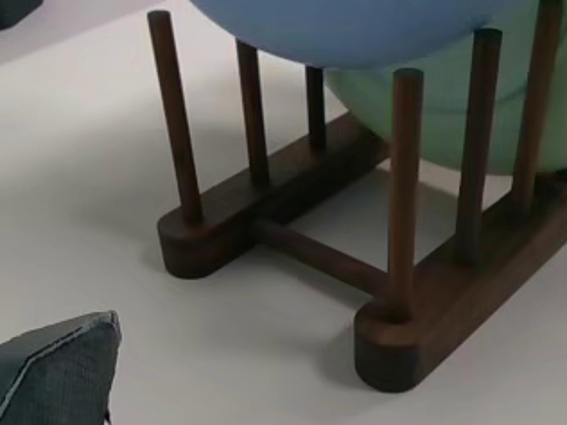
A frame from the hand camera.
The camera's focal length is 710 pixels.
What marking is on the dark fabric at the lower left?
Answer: It has a light line of stitching along its edge.
Camera-to-pegs at (406,194) range? In centimetres, please. Return JSON.
Answer: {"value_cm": 18.4}
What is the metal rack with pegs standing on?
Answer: The rack looks like dark wood rather than metal, and it stands on a pale, plain surface.
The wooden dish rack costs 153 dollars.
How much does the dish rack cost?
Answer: The dish rack costs 153 dollars.
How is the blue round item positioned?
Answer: Propped up in the rack
